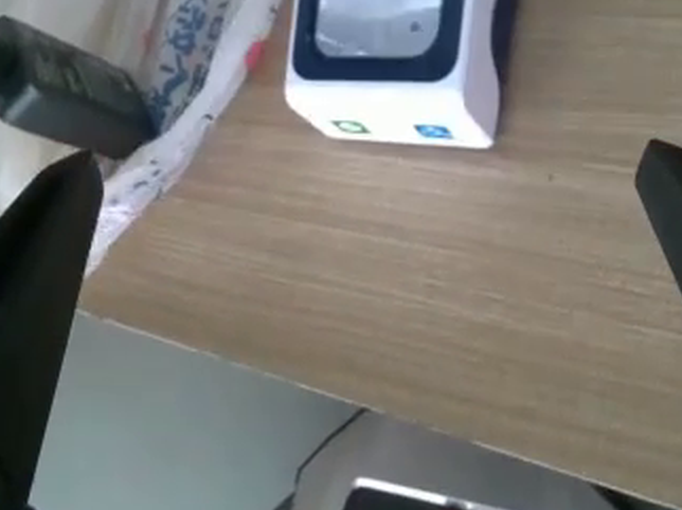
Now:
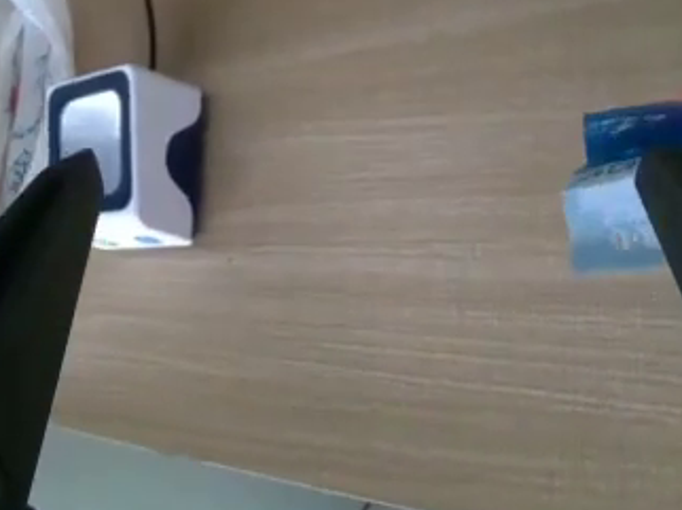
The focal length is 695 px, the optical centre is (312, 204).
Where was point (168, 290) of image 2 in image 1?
[434, 206]
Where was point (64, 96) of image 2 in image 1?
out of view
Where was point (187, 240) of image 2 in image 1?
[488, 141]
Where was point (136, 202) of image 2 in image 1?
[462, 71]
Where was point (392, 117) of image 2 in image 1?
out of view
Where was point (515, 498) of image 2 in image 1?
out of view
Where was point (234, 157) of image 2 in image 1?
[567, 37]
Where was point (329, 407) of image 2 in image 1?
out of view
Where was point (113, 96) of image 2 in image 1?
out of view
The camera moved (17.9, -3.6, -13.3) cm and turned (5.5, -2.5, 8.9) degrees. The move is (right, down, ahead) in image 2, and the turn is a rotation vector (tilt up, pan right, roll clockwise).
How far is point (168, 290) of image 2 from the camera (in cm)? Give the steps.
Same point in image 1: (434, 206)
Lens distortion: small
Corrected for the turn = (434, 206) rotated by (-5.5, 2.5, -8.9) degrees = (470, 251)
Shift in x = 470 - 168 = 302 px
Pixels from centre = 470 - 312 = 158 px
Depth = (focal length * move right - pixels from centre * move ahead) / shift = (695 * 17.9 - 158 * (-13.3)) / 302 = (12440.5 - (-2101.4)) / 302 = 14541.9 / 302 = 48.2 cm
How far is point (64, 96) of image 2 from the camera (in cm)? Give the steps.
Same point in image 1: out of view, so can't triangulate
Depth by eye ~ 47.7 cm
